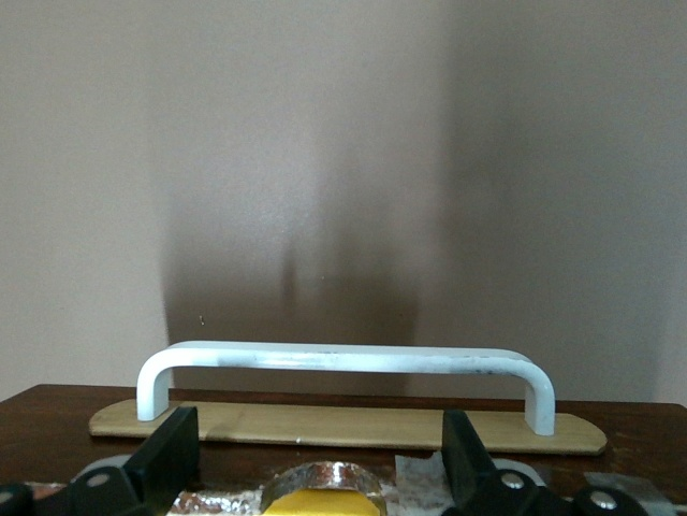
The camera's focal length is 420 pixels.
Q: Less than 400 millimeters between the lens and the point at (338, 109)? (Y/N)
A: Y
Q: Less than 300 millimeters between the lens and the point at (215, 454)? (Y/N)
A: Y
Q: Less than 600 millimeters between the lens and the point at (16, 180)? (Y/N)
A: Y
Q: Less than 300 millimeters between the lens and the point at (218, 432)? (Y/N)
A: Y
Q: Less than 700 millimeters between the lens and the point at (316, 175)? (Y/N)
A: Y
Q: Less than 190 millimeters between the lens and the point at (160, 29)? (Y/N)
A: N
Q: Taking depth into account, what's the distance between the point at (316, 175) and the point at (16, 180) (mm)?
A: 217
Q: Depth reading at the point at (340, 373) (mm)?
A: 310
